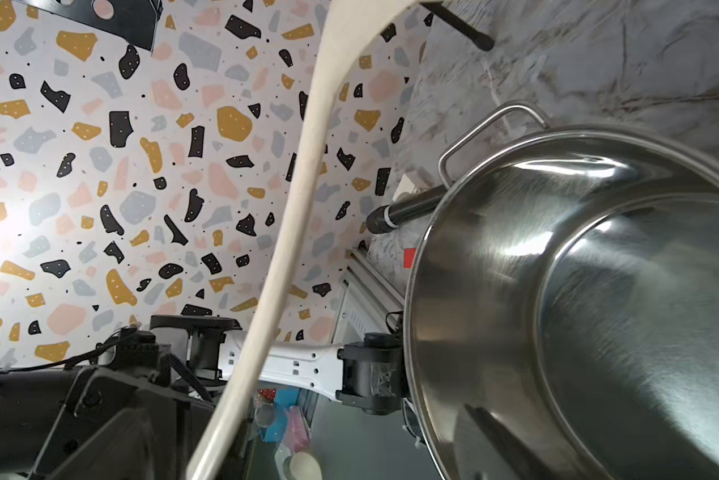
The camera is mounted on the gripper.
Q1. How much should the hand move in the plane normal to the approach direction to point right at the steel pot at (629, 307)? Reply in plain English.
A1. Aligning the claw with the steel pot at (629, 307) in the gripper frame takes 11.3 inches to the right and 5.4 inches down.

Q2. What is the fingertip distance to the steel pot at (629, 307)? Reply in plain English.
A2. The steel pot at (629, 307) sits 15.0 inches from the gripper's fingertips.

